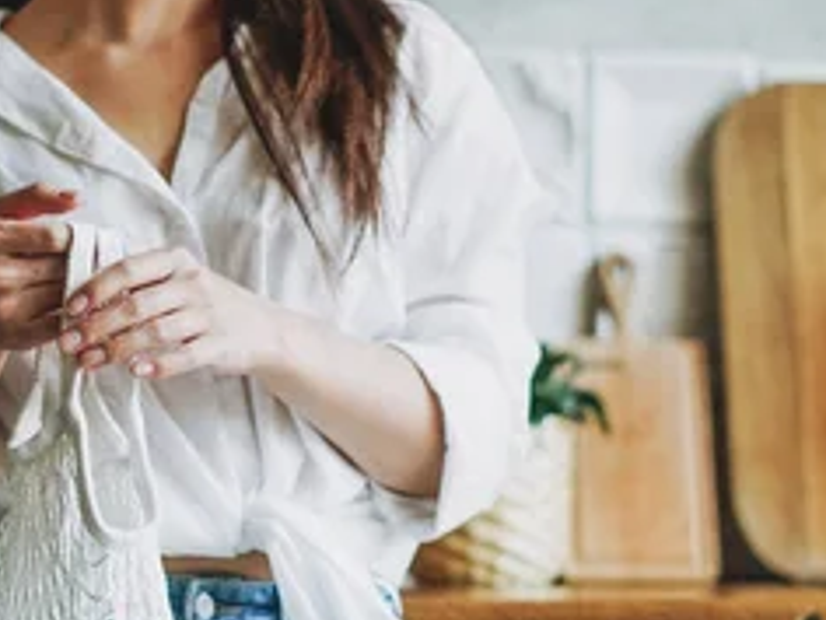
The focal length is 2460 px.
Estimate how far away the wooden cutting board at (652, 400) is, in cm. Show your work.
Edge pixels: (627, 255), (617, 584)
True size ≈ 28.8 cm
Size in pixels = √((627 − 617)² + (584 − 255)²) = 329 px
Distance from the camera = focal length × true size ÷ size in pixels = 2460 × 28.8 ÷ 329 = 215.3 cm
